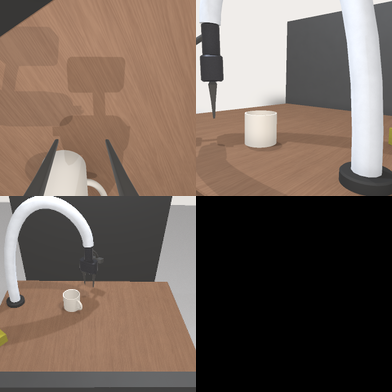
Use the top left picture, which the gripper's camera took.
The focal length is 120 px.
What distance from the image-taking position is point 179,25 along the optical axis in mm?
168

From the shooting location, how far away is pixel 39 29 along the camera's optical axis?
14.0cm

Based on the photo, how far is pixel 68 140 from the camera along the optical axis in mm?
197

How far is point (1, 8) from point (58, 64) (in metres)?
0.586

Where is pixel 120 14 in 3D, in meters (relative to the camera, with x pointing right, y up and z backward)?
(0.027, 0.104, -0.151)

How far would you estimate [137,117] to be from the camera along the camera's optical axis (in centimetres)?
20.2

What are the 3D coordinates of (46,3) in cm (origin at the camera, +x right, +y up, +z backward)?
(-29.2, 52.6, -62.6)

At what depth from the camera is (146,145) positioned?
0.736 ft

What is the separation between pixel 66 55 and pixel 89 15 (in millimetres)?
56

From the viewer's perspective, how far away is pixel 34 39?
0.467ft

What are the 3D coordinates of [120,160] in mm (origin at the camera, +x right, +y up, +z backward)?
(41, -118, -228)

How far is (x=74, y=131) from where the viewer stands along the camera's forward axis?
0.633 ft

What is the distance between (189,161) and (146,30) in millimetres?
257

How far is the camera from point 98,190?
0.201 m

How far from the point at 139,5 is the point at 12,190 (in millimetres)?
372

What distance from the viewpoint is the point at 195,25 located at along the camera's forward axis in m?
0.171
